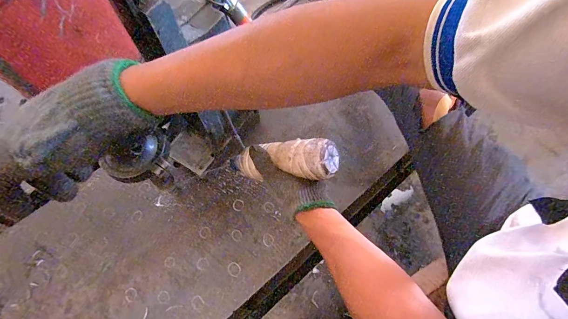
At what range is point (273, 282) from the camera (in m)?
0.67

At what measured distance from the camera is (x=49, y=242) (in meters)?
0.71

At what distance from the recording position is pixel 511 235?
0.39 meters

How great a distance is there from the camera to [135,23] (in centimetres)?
39.3

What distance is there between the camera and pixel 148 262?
68.3 cm

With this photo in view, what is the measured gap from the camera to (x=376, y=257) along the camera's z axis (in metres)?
0.38

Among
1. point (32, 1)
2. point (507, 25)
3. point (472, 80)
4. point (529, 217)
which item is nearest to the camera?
point (507, 25)

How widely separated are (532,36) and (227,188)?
65.9 centimetres

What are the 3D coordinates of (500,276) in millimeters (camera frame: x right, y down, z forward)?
(243, 131, 341)

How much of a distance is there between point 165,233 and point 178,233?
30mm

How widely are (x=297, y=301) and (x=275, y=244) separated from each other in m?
0.13

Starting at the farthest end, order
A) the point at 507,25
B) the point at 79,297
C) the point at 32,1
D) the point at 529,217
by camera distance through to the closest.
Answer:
1. the point at 79,297
2. the point at 529,217
3. the point at 32,1
4. the point at 507,25

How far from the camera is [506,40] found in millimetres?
178

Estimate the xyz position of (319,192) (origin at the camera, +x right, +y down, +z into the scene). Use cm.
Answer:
(5.5, 5.2, 47.3)

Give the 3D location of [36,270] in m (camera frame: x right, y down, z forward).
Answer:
(-0.550, 0.246, 0.675)

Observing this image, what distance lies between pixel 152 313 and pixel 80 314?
15.2 centimetres

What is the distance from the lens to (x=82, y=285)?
2.180ft

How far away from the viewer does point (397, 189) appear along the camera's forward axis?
744mm

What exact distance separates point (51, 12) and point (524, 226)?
1.921 feet

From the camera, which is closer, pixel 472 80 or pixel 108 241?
pixel 472 80

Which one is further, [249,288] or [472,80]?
[249,288]

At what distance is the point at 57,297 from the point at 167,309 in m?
0.24

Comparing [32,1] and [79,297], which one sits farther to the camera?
[79,297]
